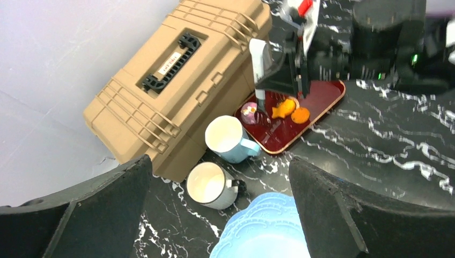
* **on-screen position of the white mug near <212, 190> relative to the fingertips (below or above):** Below
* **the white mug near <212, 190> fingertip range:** 0.327m
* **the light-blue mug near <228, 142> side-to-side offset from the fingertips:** Right 0.012m
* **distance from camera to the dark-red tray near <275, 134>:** 0.558m
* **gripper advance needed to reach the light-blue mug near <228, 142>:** 0.203m
